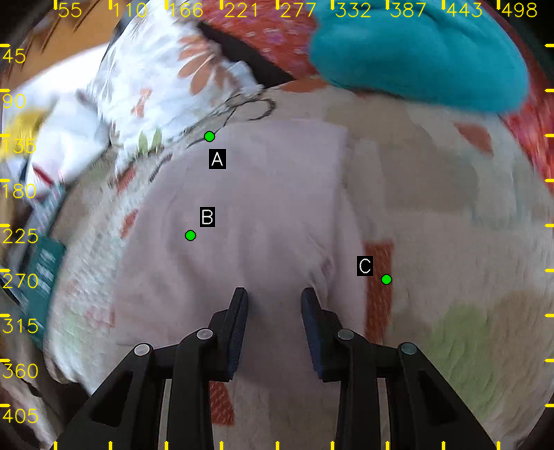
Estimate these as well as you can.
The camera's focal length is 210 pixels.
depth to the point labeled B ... 16 cm
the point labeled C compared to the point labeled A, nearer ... the point labeled C
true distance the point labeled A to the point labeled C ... 34 cm
